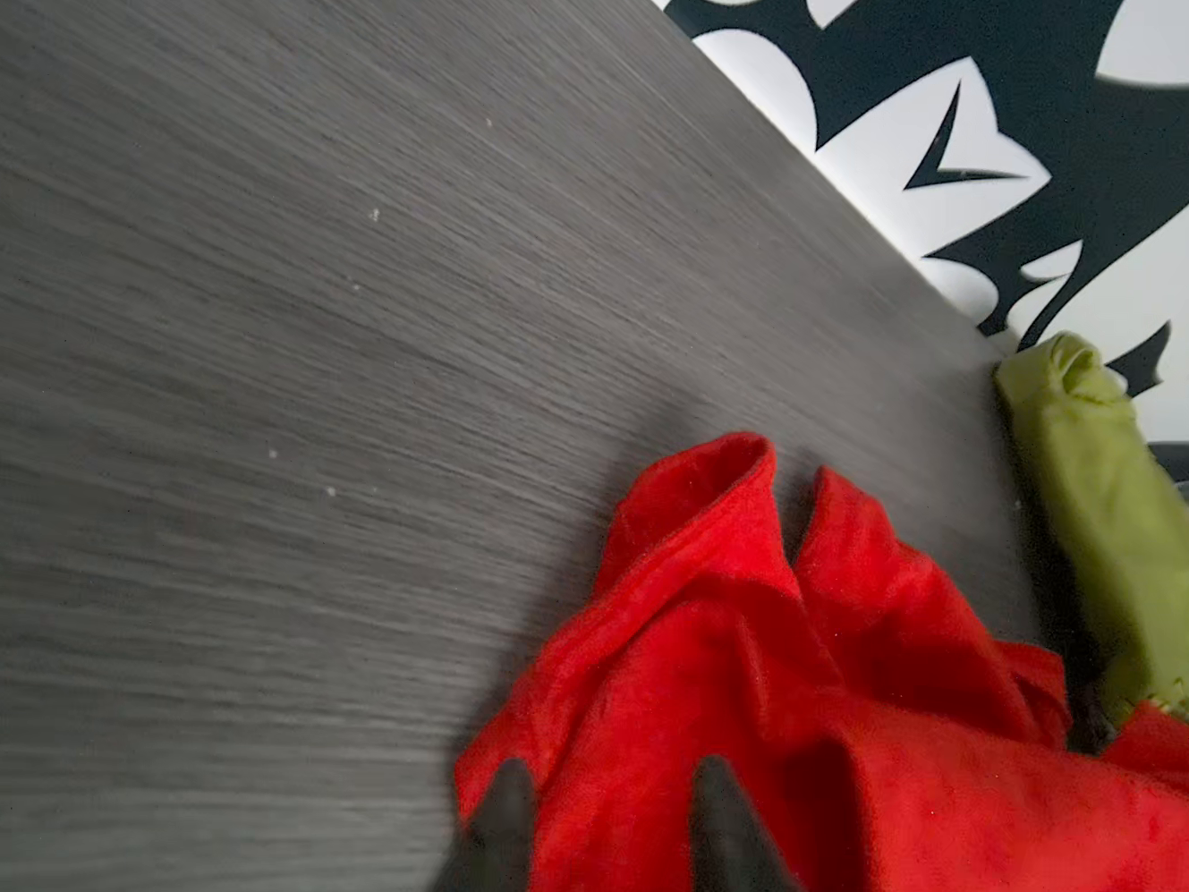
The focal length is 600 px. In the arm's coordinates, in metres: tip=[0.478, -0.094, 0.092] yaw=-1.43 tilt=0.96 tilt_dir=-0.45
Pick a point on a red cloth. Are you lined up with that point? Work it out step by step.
Red cloth: at (1016, 874)
Going straight down, the gripper lands at: (417, 744)
Offset right in the image ≈ 0.123 m
Offset up in the image ≈ -0.031 m
Image right, in the arm's axes = (cos(yaw), sin(yaw)) = (cos(-1.43), sin(-1.43)) = (0.140, -0.990)
Image up, in the arm's axes = (-sin(yaw), cos(yaw)) = (0.990, 0.140)
Move = offset right × image right + offset up × image up = 0.123 × (0.140, -0.990) + (-0.031) × (0.990, 0.140) = (-0.013, -0.126) m
Target = tip + move = (0.478, -0.094) + (-0.013, -0.126) = (0.465, -0.220) m
Length of the move = √((-0.013)² + (-0.126)²) = 0.127 m
Lined up (within 0.02 m)? 0.127 ≥ 0.02, so no
